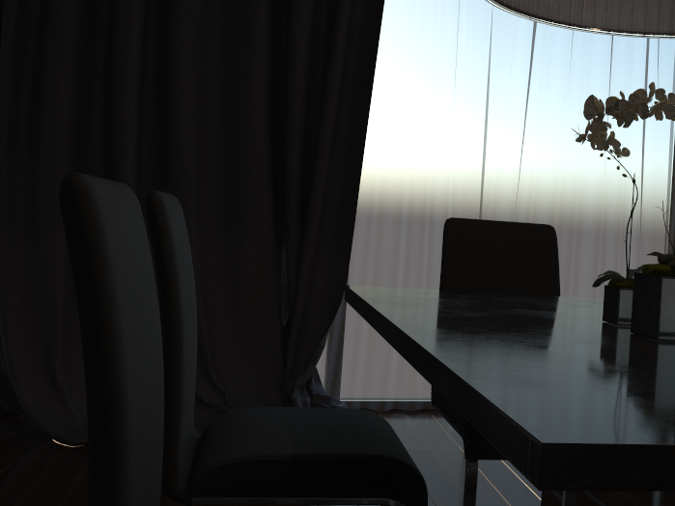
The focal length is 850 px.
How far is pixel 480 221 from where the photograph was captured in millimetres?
2644

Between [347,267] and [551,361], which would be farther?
[347,267]

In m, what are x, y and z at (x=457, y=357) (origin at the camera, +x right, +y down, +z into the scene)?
(0.16, 0.14, 1.14)

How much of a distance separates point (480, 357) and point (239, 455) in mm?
657

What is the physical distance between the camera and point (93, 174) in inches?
148

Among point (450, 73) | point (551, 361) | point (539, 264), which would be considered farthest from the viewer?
point (450, 73)

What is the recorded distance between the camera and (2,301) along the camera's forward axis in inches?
141

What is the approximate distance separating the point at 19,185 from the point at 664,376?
3155mm

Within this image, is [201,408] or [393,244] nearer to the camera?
[201,408]

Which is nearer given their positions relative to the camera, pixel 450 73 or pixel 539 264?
pixel 539 264

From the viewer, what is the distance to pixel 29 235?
12.0 feet

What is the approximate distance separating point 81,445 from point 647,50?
3.33 meters

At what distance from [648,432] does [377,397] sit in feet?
11.5

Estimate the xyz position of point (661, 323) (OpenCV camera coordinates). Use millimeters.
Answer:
(563, 124, 1434)

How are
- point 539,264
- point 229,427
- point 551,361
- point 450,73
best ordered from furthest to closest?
point 450,73 → point 539,264 → point 229,427 → point 551,361

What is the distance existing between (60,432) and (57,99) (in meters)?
1.33

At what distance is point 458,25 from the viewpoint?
4179mm

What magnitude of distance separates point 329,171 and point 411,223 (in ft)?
1.74

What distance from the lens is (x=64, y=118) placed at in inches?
143

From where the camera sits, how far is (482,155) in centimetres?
427

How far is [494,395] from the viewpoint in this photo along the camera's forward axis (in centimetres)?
89

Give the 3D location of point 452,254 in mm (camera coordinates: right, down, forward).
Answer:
(354, 5, 2603)

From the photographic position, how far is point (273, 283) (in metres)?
3.98
